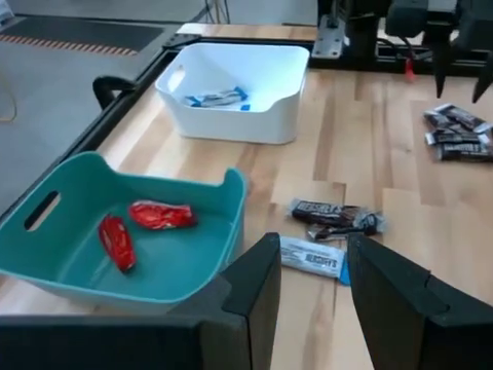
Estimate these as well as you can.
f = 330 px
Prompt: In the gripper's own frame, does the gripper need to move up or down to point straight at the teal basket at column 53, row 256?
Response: To aim directly at the teal basket at column 53, row 256, the end effector must shift, in its own frame, down.

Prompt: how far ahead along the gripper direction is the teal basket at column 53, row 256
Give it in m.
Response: I'd say 0.192 m.

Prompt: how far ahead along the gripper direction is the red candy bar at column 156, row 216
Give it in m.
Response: I'd say 0.234 m.

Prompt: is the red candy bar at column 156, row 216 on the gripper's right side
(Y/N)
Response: N

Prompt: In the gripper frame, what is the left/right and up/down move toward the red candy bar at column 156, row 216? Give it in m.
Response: Move 0.151 m to the left and 0.098 m down.

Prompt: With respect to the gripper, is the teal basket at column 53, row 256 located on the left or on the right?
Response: For the teal basket at column 53, row 256, it's left.

